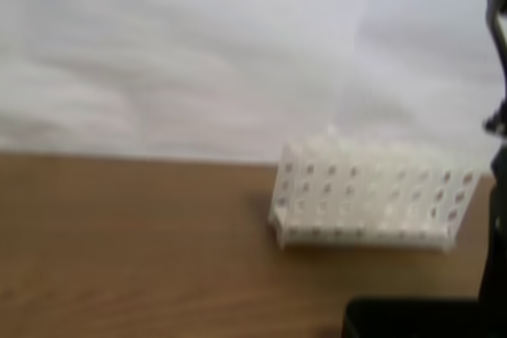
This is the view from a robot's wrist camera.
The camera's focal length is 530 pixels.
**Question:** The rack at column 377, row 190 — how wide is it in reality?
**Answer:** About 9.8 cm, judging by the image.

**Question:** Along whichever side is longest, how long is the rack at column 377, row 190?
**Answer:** About 18.9 cm, I think.

